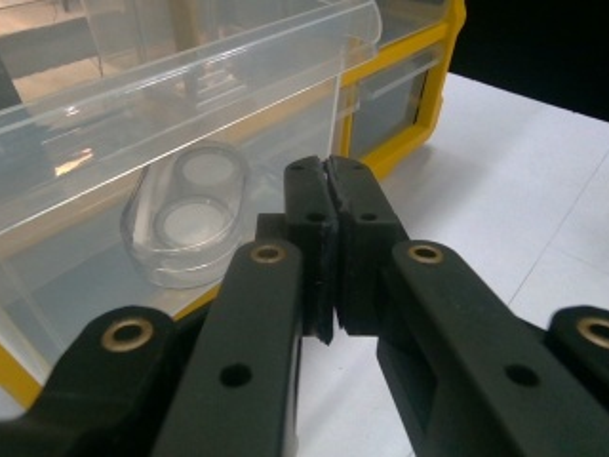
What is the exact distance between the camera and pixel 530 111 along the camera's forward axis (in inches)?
19.32

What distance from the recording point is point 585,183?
388 mm

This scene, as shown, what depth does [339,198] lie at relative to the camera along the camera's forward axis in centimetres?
10.2

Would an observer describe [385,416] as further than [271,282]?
Yes

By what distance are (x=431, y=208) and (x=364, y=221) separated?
0.923 feet

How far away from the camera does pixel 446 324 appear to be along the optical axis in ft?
0.209

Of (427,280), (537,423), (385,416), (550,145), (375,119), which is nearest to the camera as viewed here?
(537,423)

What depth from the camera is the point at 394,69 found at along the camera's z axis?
0.313 metres

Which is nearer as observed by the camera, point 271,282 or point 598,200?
point 271,282

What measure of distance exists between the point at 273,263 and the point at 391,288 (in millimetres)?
24

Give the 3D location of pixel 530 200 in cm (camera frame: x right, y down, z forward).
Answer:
(19.8, -2.4, 36.7)

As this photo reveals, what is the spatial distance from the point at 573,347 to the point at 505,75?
115.3cm

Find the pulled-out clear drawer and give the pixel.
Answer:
[130, 143]

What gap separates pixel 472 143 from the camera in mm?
432

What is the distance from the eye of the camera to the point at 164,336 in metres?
0.064

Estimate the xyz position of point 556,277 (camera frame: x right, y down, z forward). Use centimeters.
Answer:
(18.3, 3.5, 30.3)

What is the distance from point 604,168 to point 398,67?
0.246 m

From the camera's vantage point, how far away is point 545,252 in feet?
1.053
